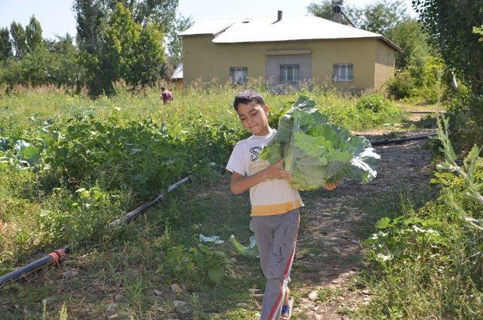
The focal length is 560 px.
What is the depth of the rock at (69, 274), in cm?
451.6
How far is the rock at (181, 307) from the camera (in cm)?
403.9
